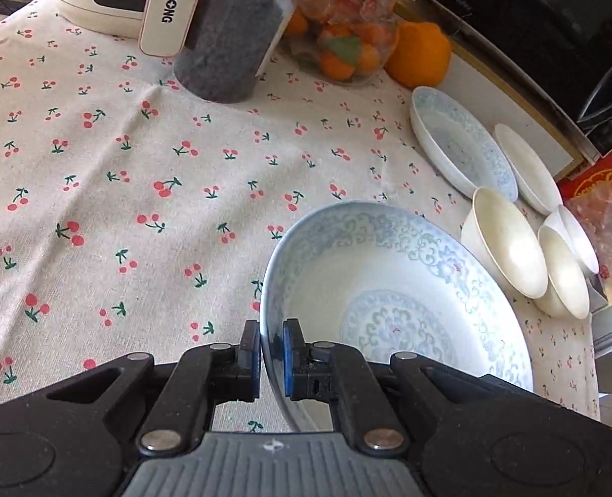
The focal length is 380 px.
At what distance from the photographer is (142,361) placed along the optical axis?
8.7 centimetres

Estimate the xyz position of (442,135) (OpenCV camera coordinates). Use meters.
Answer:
(0.168, -0.136, 0.424)

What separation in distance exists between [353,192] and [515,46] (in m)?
0.38

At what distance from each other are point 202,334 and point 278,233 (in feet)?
0.28

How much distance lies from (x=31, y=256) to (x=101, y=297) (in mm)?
45

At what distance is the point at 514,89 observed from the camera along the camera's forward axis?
0.52m

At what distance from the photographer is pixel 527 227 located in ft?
1.11

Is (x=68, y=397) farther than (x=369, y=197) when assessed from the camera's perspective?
No

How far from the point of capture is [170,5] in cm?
19.9

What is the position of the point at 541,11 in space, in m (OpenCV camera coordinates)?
(0.335, -0.319, 0.365)

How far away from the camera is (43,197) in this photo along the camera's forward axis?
0.559 ft

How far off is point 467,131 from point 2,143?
50.7 centimetres

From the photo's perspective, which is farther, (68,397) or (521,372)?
(521,372)

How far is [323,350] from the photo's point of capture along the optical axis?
0.358 ft

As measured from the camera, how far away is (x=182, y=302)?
0.19 m

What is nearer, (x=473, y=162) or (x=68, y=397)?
(x=68, y=397)

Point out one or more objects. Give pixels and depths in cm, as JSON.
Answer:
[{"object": "microwave", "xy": [553, 14], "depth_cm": 36.2}, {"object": "blue-patterned plate", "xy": [396, 303], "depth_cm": 21.2}, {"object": "cherry-print tablecloth", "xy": [72, 181], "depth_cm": 18.3}]

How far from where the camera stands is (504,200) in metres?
0.34
